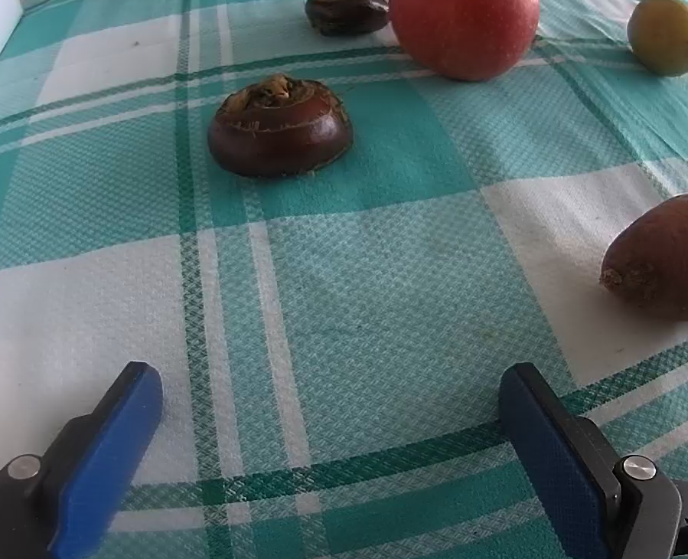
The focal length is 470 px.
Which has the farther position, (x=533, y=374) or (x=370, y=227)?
(x=370, y=227)

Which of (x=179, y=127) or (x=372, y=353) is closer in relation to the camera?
(x=372, y=353)

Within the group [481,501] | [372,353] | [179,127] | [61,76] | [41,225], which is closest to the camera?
[481,501]

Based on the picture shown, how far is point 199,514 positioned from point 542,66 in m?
0.233

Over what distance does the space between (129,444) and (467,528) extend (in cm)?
8.0

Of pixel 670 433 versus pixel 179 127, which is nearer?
pixel 670 433

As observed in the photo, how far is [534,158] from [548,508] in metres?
0.130

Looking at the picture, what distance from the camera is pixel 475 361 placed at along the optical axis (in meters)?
0.123

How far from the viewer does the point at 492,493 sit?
0.339 feet

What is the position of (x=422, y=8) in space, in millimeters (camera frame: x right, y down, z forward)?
(32, -107, 164)

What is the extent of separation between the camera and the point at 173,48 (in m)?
0.210

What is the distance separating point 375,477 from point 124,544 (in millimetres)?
64

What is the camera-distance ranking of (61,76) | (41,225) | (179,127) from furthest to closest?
(61,76) → (179,127) → (41,225)

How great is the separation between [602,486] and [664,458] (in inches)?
2.37

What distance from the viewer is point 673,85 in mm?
210

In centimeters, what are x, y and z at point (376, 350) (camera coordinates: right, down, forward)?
(0.9, 1.9, 12.5)

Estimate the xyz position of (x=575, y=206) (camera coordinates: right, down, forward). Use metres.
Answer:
(0.084, -0.025, 0.154)

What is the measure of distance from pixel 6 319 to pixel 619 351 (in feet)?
0.624

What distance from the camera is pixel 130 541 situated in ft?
0.308

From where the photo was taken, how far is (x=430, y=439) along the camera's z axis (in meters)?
0.112

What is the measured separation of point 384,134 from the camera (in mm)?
170

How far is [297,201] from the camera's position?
0.152 m

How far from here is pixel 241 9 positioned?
233mm
